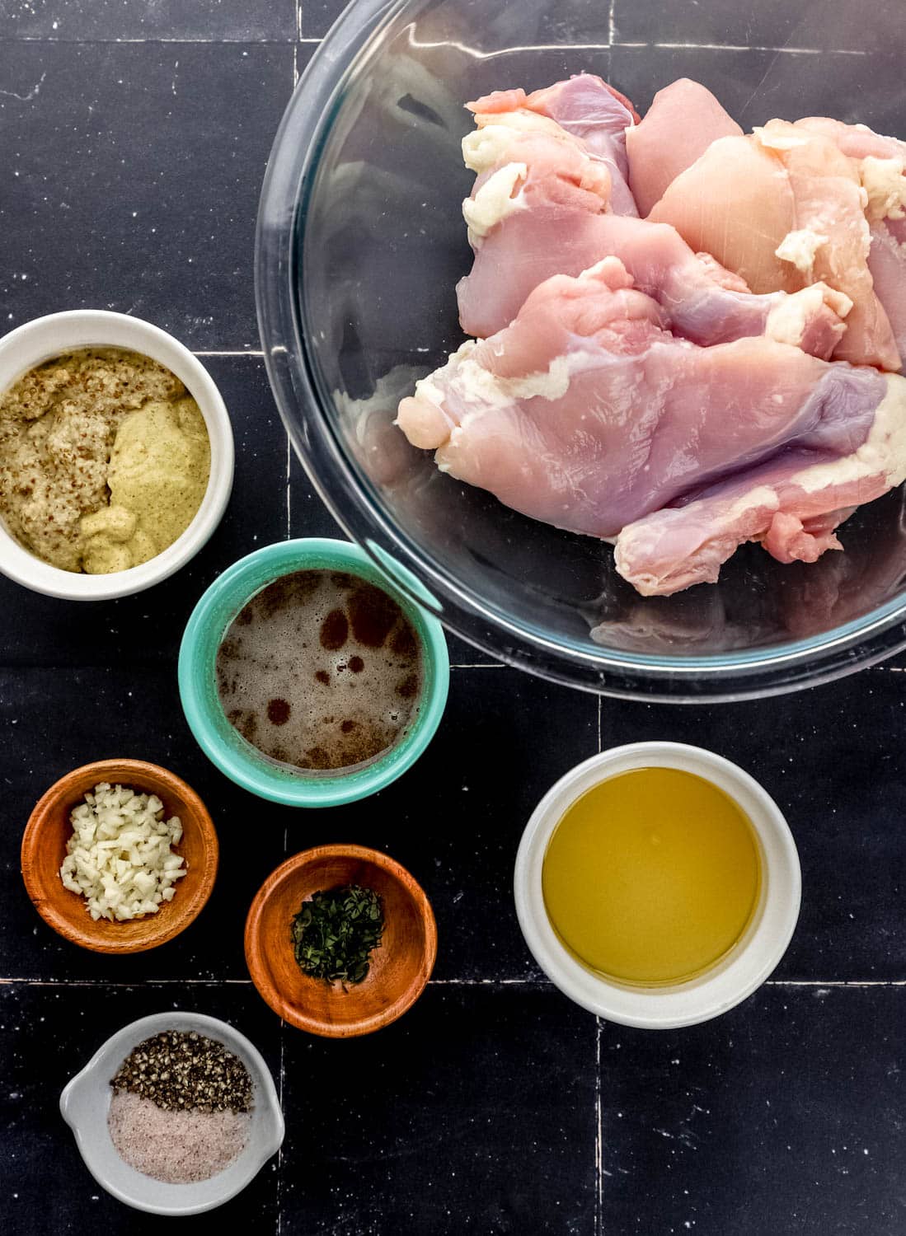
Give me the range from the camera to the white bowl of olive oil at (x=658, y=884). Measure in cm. 50.6cm.
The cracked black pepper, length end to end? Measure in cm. 4.3cm.
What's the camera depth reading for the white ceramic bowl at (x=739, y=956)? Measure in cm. 49.6cm.
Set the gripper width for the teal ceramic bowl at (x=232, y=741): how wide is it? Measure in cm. 8.4cm.
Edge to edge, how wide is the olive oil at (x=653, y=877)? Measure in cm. 6.9cm.
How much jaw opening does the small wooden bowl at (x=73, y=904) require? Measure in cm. 6.2cm.
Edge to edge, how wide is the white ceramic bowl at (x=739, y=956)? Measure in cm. 9.0cm.
